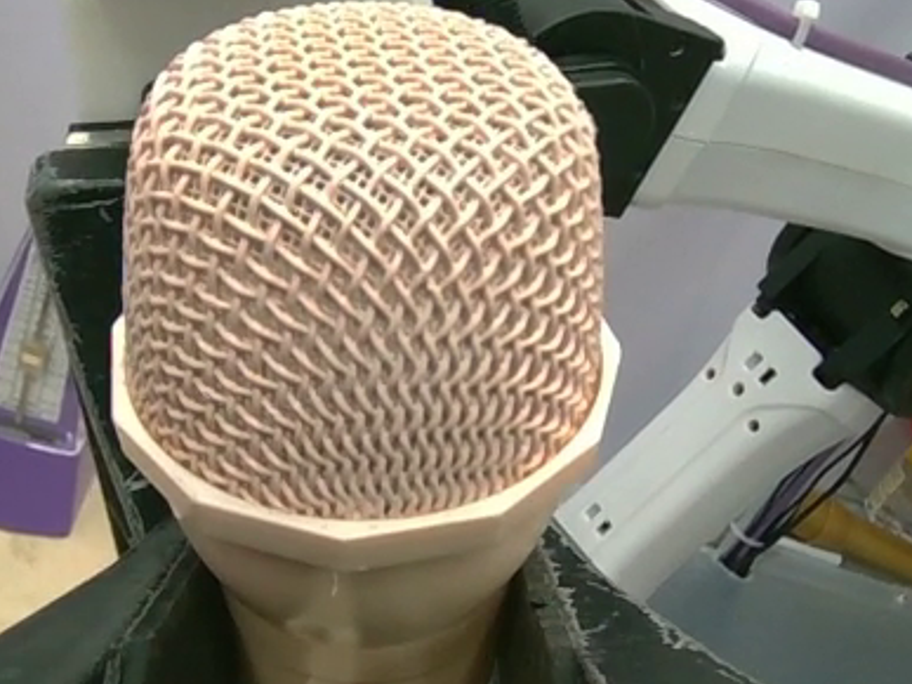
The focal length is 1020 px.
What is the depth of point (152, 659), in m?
0.09
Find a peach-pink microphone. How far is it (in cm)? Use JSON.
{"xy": [364, 350], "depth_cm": 8.2}
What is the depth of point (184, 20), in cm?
14.9
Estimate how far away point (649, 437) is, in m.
0.48
